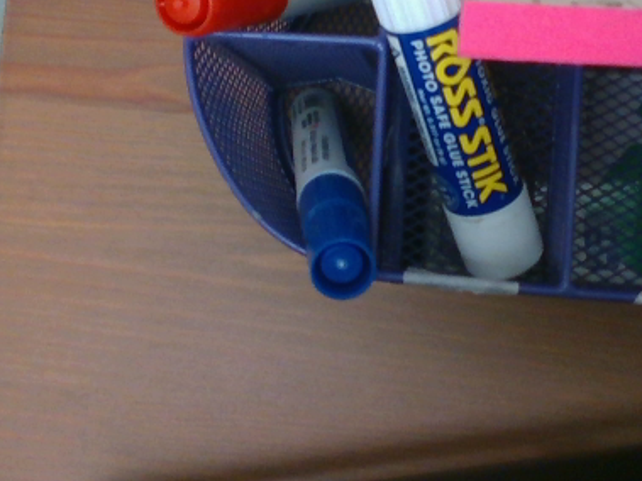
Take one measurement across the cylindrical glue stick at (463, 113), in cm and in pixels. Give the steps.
Physical span ≈ 1.8 cm
Edges: (419, 127), (495, 104)
Span in the image = √((495 - 419)² + (127 - 104)²) = 79 px
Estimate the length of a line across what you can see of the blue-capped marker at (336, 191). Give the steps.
Physical span ≈ 1.5 cm
Edges: (296, 200), (361, 187)
Span in the image = √((361 - 296)² + (200 - 187)²) = 66 px
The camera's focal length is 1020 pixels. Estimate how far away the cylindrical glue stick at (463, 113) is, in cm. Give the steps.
Depth = focal length · physical span / span in the image = 1020 · 1.8 / 79 = 23.2 cm
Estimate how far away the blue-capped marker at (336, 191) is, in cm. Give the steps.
Depth = focal length · physical span / span in the image = 1020 · 1.5 / 66 = 23.2 cm
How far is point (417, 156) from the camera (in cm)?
26.9
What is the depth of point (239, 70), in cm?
28.5
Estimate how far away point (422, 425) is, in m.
0.337
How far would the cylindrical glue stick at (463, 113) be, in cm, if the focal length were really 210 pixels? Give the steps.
Depth = focal length · physical span / span in the image = 210 · 1.8 / 79 = 4.8 cm
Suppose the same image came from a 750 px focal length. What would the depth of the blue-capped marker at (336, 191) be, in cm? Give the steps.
Depth = focal length · physical span / span in the image = 750 · 1.5 / 66 = 17.0 cm
